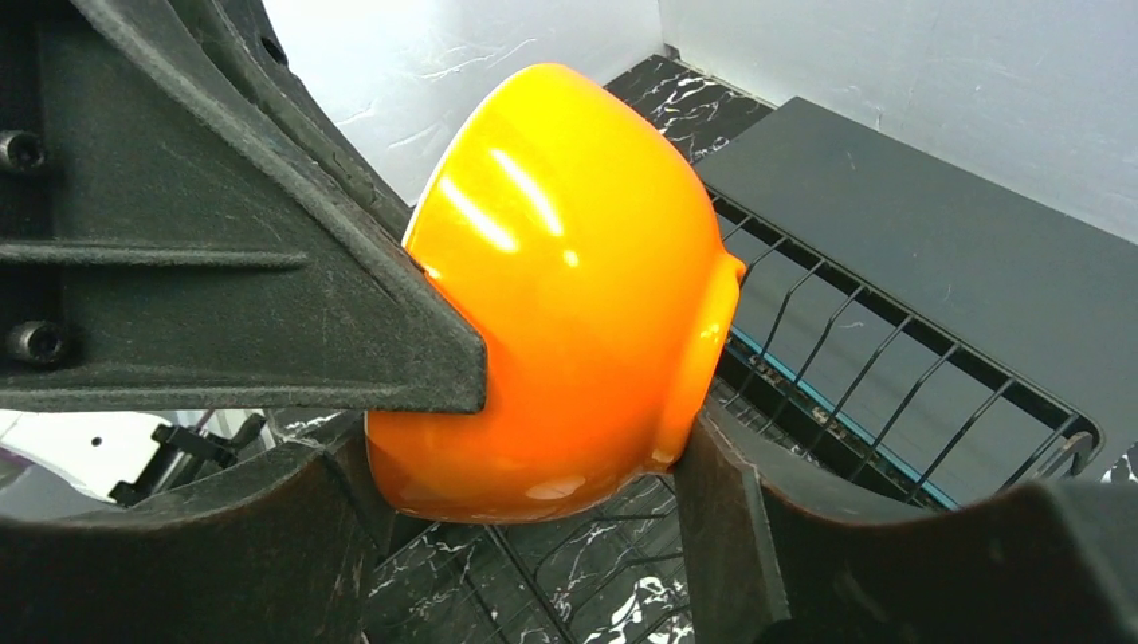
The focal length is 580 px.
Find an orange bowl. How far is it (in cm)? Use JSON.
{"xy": [562, 242], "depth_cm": 10.3}
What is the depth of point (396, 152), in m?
0.74
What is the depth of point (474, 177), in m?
0.10
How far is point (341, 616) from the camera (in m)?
0.10
